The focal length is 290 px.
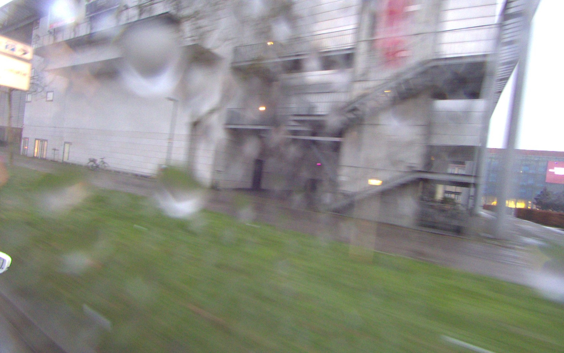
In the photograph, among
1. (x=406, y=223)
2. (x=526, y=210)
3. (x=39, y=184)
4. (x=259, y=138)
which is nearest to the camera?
(x=39, y=184)

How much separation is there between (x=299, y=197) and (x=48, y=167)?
14.2 meters

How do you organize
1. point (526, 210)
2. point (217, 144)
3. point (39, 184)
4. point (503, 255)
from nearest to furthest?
point (503, 255) → point (39, 184) → point (217, 144) → point (526, 210)

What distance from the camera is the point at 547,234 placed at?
1578 cm

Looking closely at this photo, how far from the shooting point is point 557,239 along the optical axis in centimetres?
1387

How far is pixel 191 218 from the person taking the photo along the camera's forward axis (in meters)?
7.35

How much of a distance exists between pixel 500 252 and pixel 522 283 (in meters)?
3.48

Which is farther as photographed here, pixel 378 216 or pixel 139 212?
pixel 378 216

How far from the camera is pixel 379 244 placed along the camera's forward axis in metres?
7.76

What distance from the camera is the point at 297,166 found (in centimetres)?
2937

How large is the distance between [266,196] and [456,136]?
446 inches

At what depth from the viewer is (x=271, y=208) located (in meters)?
12.8

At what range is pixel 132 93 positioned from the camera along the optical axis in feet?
79.8

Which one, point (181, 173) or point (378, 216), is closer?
point (378, 216)

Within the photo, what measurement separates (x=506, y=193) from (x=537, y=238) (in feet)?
14.2

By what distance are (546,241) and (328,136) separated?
37.1 feet

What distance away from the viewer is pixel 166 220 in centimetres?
656

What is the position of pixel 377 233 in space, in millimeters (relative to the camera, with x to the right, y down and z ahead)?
(3049, 1525, 9349)

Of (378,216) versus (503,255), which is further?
(378,216)

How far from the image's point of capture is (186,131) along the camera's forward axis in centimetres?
2073

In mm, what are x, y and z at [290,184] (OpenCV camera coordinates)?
(672, 56, 28449)

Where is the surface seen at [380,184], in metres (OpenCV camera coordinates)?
(3.96, -0.02, 11.81)

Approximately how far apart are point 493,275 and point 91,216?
8.40m
